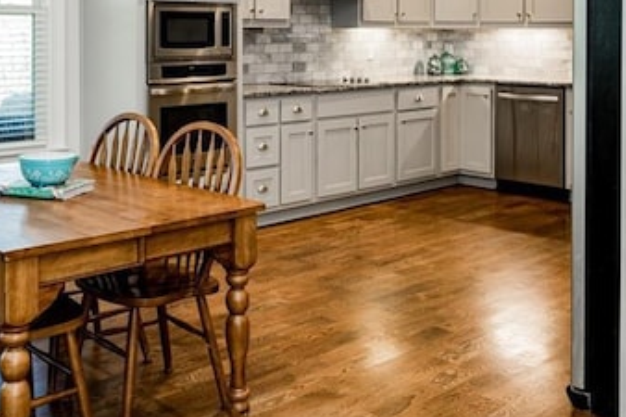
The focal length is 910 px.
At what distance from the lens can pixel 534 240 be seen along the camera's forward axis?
5823 mm

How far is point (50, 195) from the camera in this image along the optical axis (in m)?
2.99

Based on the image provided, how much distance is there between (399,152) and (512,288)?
8.37 feet

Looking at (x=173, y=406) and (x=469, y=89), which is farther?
(x=469, y=89)

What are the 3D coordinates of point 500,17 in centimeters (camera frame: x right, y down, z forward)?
(154, -156, 744)

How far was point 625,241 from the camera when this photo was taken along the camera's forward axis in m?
2.94

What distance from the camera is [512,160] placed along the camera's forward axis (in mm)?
7376

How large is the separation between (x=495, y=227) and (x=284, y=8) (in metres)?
2.10

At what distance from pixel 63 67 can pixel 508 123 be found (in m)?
3.62

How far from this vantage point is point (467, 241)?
5.76 m

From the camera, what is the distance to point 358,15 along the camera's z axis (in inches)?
277

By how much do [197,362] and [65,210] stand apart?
3.40 ft

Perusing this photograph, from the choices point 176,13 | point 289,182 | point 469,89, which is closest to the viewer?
point 176,13

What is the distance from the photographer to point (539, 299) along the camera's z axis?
4531 millimetres

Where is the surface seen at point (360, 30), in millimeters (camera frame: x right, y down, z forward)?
(391, -1473, 7479)

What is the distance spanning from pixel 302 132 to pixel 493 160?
197 centimetres

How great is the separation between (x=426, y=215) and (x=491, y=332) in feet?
8.55

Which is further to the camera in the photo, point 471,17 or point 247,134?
point 471,17

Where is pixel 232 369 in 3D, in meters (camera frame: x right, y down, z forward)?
(-0.26, 0.52, 3.01)

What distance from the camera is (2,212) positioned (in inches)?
110

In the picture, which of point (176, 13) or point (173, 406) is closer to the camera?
point (173, 406)

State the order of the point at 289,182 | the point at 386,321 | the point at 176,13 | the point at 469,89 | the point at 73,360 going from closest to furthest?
the point at 73,360
the point at 386,321
the point at 176,13
the point at 289,182
the point at 469,89

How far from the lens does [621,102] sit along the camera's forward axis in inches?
115
